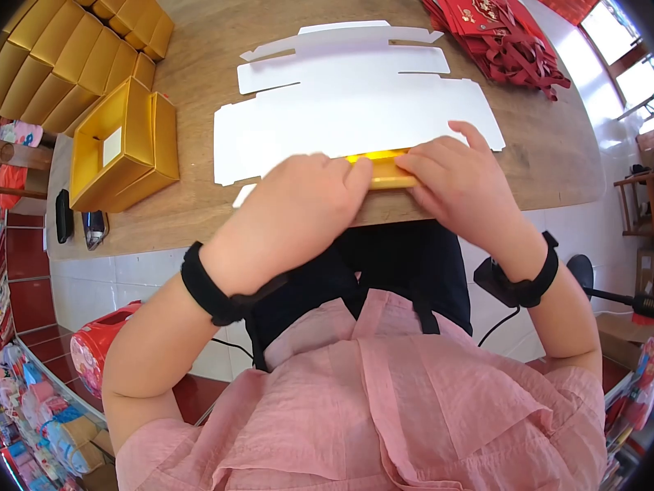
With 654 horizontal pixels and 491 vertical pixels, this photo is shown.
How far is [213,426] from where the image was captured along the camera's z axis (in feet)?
0.558

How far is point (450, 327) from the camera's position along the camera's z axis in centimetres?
34.4

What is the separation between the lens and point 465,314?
42.5cm

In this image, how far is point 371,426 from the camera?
0.174 meters

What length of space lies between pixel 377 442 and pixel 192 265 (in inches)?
8.11

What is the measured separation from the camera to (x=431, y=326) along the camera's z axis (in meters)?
0.325

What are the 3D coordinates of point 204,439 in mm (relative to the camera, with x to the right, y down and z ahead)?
(-105, 169, 150)

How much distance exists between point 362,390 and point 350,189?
0.186 m

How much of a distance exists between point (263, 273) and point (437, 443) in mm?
202

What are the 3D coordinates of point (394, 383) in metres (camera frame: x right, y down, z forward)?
(0.067, 0.135, 0.213)

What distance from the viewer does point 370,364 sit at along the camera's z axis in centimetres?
23.0

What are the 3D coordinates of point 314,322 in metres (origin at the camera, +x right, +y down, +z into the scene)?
(-0.017, 0.107, 0.336)

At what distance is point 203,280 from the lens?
15.8 cm

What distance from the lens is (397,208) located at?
0.260 metres

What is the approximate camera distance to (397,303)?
1.187 feet
